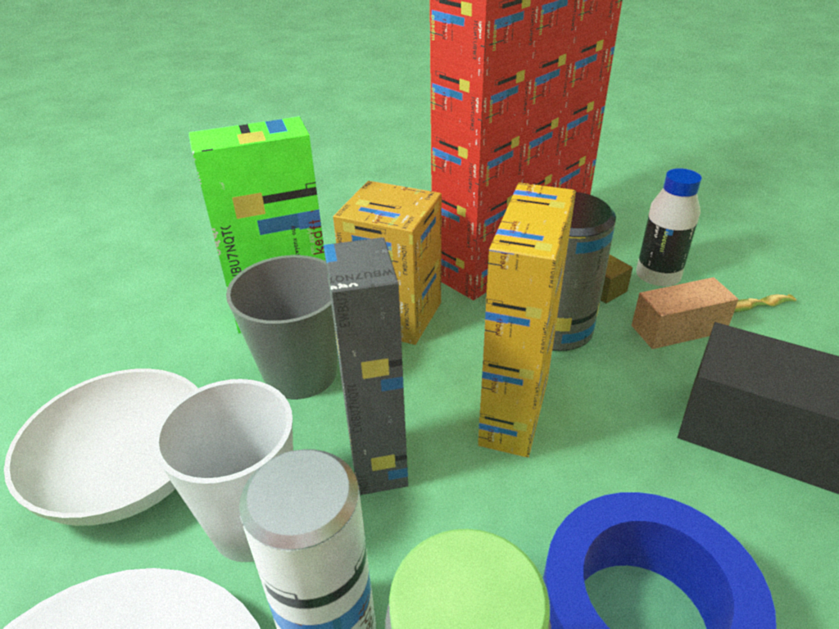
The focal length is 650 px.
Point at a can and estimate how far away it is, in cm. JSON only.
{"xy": [309, 541], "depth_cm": 27.0}
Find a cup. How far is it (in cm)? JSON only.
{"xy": [290, 343], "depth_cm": 46.6}
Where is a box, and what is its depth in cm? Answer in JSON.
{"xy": [682, 312], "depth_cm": 53.5}
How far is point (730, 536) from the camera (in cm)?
36.0
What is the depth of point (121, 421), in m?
0.489
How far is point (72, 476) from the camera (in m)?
0.455
